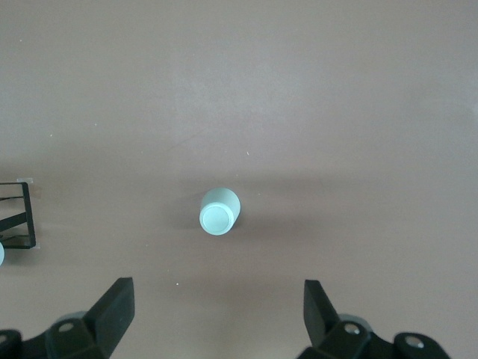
From the fingertips, the distance to the light blue handleless tapered cup at 219,205 comes to 0.301 m.
